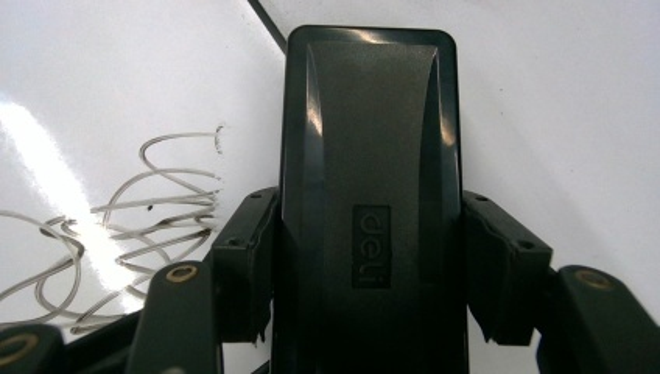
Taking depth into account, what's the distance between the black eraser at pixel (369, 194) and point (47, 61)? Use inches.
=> approx. 4.6 inches
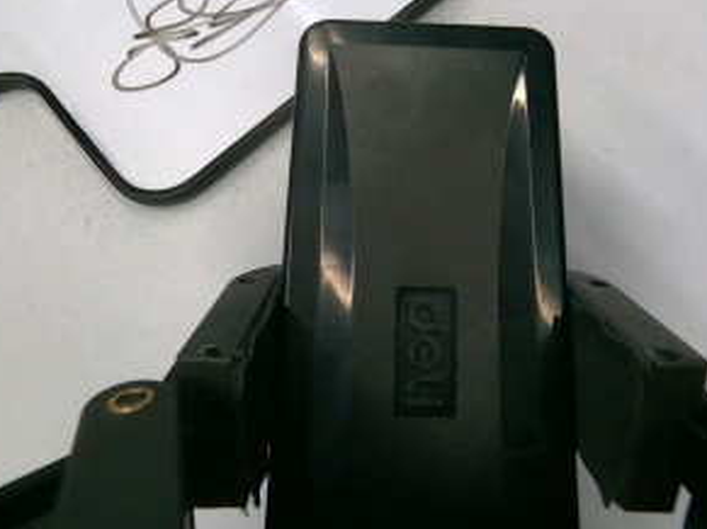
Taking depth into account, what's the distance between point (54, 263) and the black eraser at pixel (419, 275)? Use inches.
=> approx. 5.1 inches
